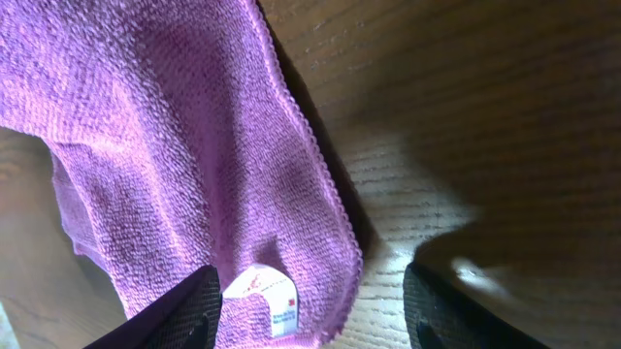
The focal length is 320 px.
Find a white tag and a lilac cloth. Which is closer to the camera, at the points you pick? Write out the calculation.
White tag: pixel (262, 280), depth ~ 12.7 cm
Lilac cloth: pixel (143, 83), depth ~ 9.1 cm
Comparison: 9.1 < 12.7
Closer: lilac cloth
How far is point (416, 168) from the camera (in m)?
0.08
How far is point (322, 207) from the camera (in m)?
0.10
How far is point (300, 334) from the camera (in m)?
0.12
